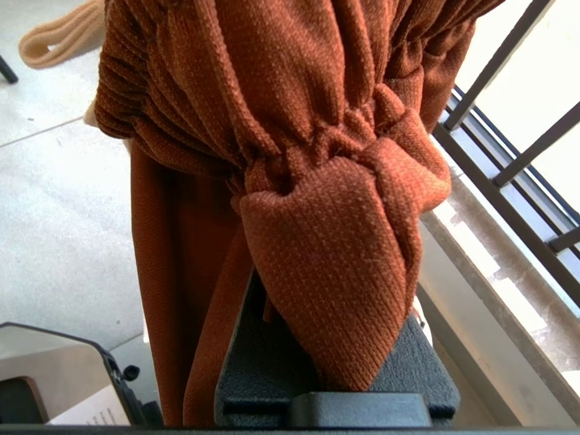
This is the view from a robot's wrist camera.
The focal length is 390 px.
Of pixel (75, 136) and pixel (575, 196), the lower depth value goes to pixel (575, 196).
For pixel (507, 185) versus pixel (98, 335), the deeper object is pixel (98, 335).
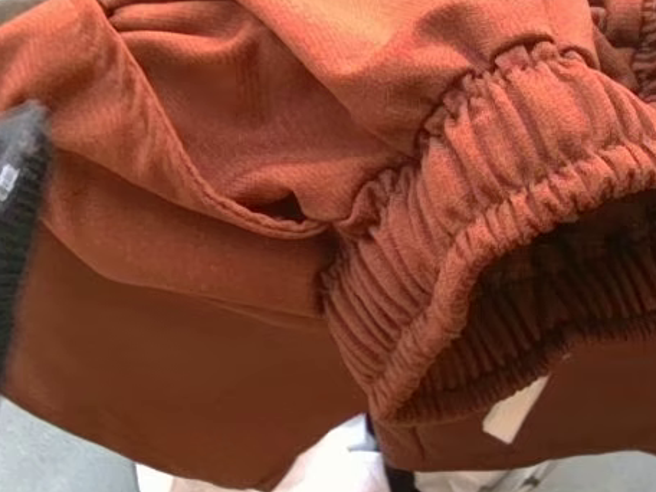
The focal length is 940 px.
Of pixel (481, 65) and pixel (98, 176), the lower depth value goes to pixel (481, 65).
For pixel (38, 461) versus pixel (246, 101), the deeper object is pixel (38, 461).
